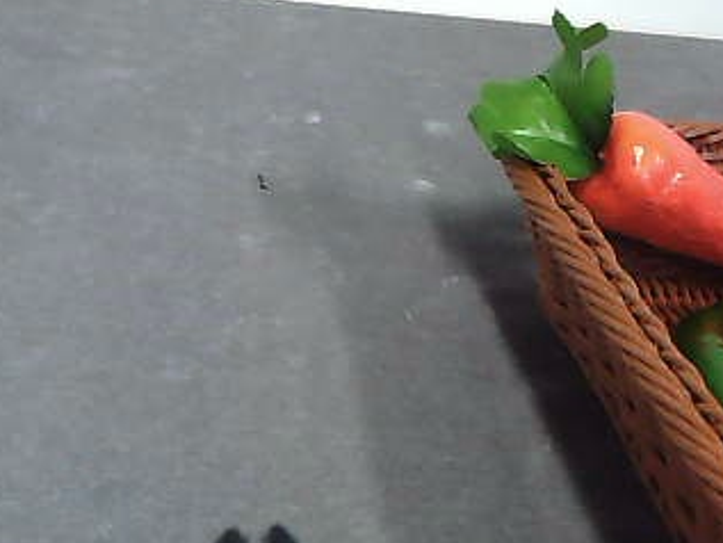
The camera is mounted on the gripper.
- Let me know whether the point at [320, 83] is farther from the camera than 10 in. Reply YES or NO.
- YES.
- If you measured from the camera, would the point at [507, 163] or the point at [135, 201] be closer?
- The point at [507, 163] is in front.
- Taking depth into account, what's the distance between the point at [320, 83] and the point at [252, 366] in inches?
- Close to 11.1 in.
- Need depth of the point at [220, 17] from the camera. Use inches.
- Roughly 26.8 in.
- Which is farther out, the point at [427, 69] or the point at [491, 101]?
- the point at [427, 69]
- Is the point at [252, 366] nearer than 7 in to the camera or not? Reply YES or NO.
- NO.
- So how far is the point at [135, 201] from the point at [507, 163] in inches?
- It comes to 6.5 in.
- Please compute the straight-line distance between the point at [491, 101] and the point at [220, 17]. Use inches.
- Just about 13.7 in.
